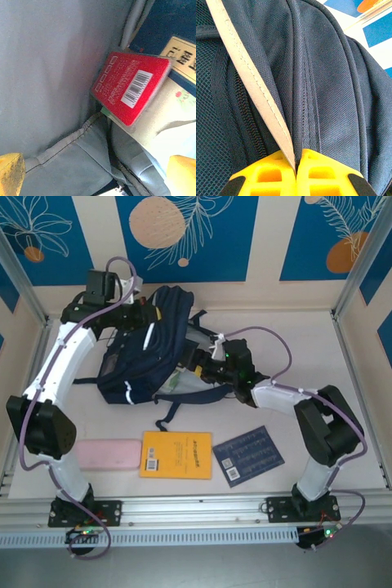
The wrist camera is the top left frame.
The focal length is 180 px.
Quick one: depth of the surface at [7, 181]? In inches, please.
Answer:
I'd say 3.0 in.
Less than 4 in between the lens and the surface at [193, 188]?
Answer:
Yes
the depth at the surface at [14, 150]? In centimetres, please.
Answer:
Looks like 21.1 cm.
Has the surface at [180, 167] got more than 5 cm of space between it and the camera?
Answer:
Yes
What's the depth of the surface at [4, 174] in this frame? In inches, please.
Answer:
It's 2.9 in away.
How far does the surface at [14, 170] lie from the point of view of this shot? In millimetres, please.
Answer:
Close to 83 mm.
